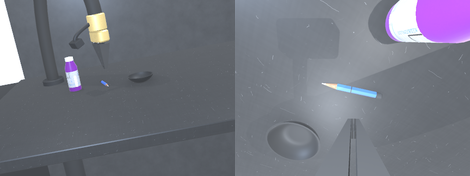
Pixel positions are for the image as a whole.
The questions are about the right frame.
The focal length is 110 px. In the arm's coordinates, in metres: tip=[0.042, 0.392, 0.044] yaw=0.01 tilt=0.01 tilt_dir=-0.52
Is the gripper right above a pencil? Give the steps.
Pencil: pixel (355, 90)
Spot straight below the gripper: (353, 98)
Gap right in the picture: about 0.003 m
Gap up in the picture: about 0.018 m
Picture right, in the arm's axes = (cos(yaw), sin(yaw)) = (cos(0.01), sin(0.01)) = (1.000, 0.010)
Picture up, in the arm's axes = (-sin(yaw), cos(yaw)) = (-0.010, 1.000)
Move = gap right * picture right + gap up * picture up = 0.003 * (1.000, 0.010) + 0.018 * (-0.010, 1.000) = (0.003, 0.018) m
Goal = tip + move = (0.042, 0.392) + (0.003, 0.018) = (0.045, 0.410) m
Length of the move = sqrt(0.003^2 + 0.018^2) = 0.018 m
Lined up (within 0.02 m)? 0.018 < 0.02, so yes
